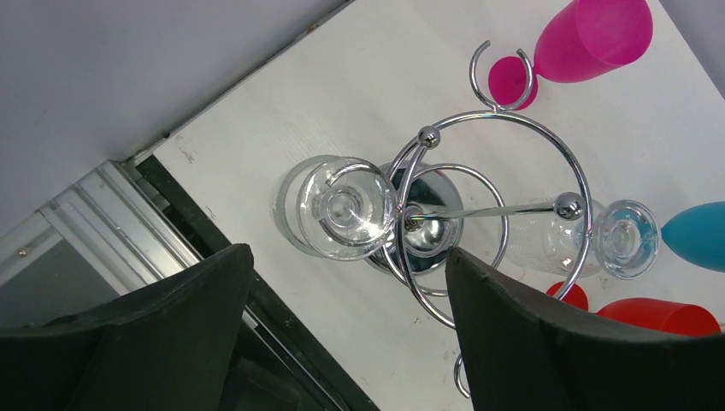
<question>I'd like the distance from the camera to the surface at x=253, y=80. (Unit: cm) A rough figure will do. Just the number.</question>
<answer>45</answer>
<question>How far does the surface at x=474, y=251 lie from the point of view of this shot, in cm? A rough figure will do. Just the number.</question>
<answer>49</answer>
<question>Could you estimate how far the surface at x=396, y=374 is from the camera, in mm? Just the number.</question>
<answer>470</answer>
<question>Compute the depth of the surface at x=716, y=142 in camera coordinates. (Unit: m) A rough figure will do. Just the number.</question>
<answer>0.57</answer>
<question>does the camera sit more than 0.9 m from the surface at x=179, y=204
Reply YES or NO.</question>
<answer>NO</answer>
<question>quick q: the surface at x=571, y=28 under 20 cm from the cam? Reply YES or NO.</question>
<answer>NO</answer>
